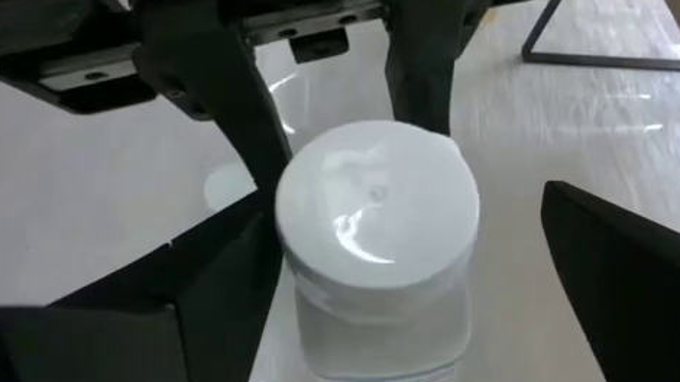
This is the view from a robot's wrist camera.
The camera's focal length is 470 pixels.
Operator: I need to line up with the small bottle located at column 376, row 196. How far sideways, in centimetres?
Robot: 1.2 cm to the left.
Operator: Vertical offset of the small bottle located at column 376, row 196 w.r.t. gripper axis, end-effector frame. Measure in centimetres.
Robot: 1.2 cm up.
